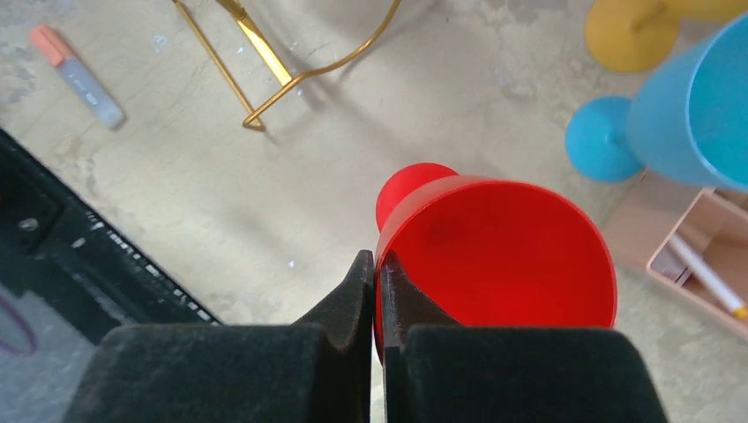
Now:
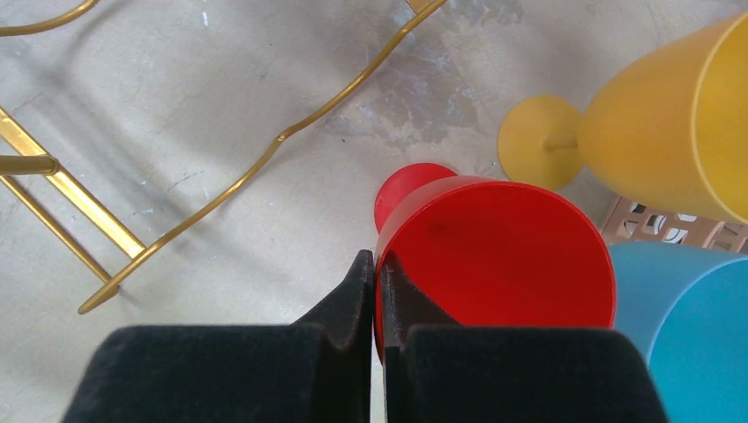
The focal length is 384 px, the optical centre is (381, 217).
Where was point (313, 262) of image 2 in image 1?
[412, 121]
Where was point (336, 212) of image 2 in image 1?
[435, 80]
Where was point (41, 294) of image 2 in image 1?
[213, 129]
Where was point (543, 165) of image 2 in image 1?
[630, 45]
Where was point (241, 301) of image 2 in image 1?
[351, 149]
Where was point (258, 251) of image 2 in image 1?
[370, 108]
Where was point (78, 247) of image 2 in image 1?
[241, 94]
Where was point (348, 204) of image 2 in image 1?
[446, 74]
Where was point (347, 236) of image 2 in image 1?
[442, 101]
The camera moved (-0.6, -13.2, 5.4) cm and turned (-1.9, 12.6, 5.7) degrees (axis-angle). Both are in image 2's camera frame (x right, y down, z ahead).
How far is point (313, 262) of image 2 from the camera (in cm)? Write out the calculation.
Same point in image 1: (412, 121)
Lens distortion: small
With the camera's turn undone = (412, 121) rotated by (1.9, -12.6, -5.7) degrees = (317, 108)
Shift in y = 108 − 262 = -154 px
Pixels from centre = 108 − 217 = -109 px
Depth = (focal length × move down − pixels from centre × move ahead) / shift = (384 × (-13.2) − (-109) × 5.4) / (-154) = (-5068.8 − (-588.6)) / (-154) = -4480.2 / (-154) = 29.1 cm
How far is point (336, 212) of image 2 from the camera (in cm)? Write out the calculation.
Same point in image 1: (435, 80)
Lens distortion: small
With the camera's turn undone = (435, 80) rotated by (1.9, -12.6, -5.7) degrees = (336, 65)
Shift in y = 65 − 212 = -147 px
Pixels from centre = 65 − 217 = -152 px
Depth = (focal length × move down − pixels from centre × move ahead) / shift = (384 × (-13.2) − (-152) × 5.4) / (-147) = (-5068.8 − (-820.8)) / (-147) = -4248 / (-147) = 28.9 cm
